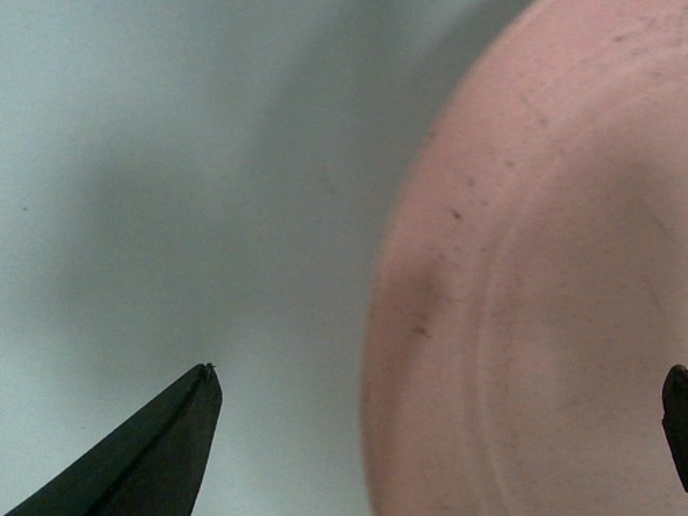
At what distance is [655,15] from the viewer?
129mm

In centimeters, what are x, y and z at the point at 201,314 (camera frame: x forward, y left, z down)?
(14.5, 3.7, 1.5)

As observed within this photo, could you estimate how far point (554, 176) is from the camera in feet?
0.447

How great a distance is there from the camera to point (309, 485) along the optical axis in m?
0.145

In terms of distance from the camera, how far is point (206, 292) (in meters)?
0.145

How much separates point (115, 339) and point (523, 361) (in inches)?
4.16

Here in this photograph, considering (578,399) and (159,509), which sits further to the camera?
(578,399)

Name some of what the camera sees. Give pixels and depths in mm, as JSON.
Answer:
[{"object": "pink plate", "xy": [598, 261], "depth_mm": 138}]

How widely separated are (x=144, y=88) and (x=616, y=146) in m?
0.125

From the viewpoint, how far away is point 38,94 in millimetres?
146

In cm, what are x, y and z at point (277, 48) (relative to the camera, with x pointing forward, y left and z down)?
(14.7, 1.8, -5.6)

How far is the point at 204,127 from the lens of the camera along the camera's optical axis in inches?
5.76

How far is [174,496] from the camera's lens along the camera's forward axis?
86mm

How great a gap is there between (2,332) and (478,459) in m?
0.126

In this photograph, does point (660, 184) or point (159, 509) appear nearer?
point (159, 509)

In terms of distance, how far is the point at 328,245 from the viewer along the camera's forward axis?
0.146 meters

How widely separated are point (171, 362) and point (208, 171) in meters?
0.051
